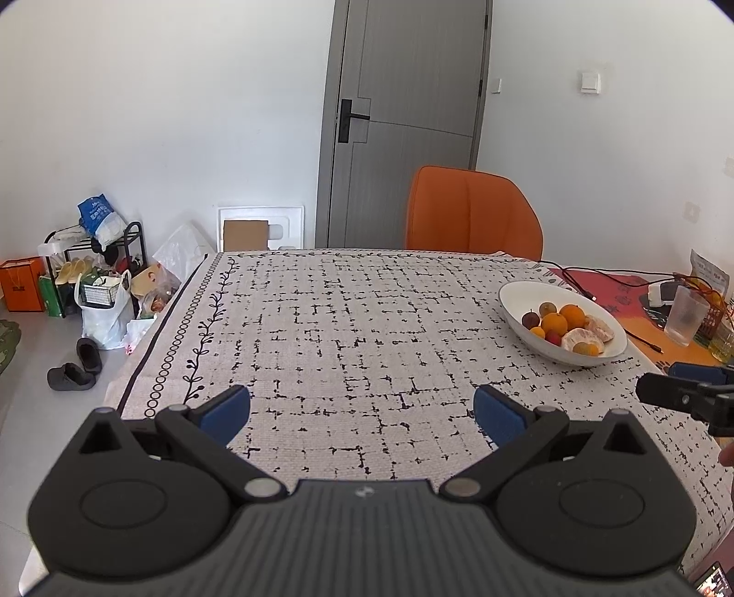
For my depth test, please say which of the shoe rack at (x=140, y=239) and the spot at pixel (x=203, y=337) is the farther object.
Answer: Of the shoe rack at (x=140, y=239) and the spot at pixel (x=203, y=337), the more remote from the camera is the shoe rack at (x=140, y=239).
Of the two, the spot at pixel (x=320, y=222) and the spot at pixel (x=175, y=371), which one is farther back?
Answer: Between the spot at pixel (x=320, y=222) and the spot at pixel (x=175, y=371), the object deeper in the scene is the spot at pixel (x=320, y=222).
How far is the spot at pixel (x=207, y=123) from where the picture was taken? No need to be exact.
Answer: The camera is separated from the spot at pixel (x=207, y=123) by 1.4 m.
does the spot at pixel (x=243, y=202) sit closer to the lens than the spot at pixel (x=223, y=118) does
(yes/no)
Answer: No
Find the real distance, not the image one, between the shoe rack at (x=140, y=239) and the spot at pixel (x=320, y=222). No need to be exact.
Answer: The straight-line distance between the shoe rack at (x=140, y=239) and the spot at pixel (x=320, y=222) is 1.0 m.
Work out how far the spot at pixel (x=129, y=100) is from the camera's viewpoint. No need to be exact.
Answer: The distance between the lens and the spot at pixel (x=129, y=100) is 1.2 m.
